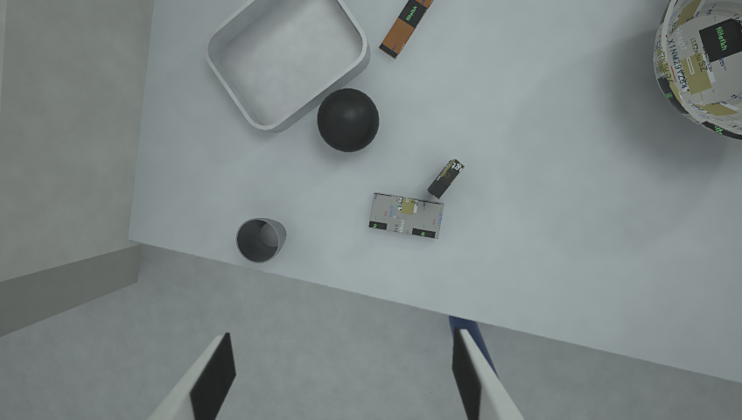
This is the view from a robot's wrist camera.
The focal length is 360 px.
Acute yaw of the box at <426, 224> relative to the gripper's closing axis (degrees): 10
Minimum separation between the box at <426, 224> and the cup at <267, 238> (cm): 9.9
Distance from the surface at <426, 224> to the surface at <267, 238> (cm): 19.5
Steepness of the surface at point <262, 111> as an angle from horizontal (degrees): 0
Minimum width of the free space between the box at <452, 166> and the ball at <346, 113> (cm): 8.0
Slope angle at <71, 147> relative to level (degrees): 90
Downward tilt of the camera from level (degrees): 81
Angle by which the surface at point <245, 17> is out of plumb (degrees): 0
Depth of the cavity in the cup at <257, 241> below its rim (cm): 4.3
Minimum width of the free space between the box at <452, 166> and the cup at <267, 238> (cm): 17.0
